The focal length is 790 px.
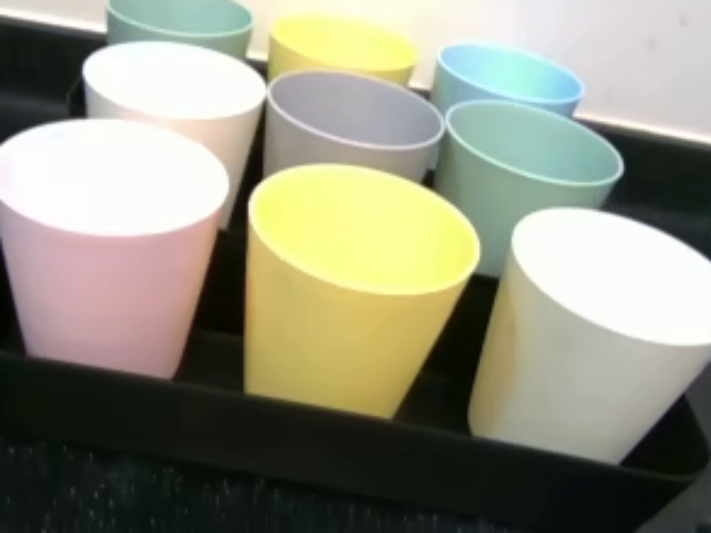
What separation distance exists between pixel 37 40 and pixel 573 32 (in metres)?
0.312

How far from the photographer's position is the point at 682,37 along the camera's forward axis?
482 mm

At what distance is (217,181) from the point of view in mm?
263

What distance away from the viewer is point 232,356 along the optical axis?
0.320 metres

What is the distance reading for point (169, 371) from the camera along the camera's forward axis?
28.1 centimetres

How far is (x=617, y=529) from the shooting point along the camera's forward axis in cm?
27.7

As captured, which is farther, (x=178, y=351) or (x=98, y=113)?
(x=98, y=113)

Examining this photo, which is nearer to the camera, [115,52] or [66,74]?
[115,52]

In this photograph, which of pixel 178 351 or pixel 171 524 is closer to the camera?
pixel 171 524

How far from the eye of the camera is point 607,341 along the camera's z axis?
0.795 feet

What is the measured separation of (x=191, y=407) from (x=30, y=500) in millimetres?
60

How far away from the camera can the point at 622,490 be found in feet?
0.878

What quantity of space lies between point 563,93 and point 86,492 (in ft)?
1.001

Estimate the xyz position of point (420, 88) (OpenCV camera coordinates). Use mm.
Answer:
(37, -105, 485)

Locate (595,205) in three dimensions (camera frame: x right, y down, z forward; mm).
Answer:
(99, -25, 345)

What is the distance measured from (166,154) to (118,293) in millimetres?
61

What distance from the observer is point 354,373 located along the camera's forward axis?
9.95 inches
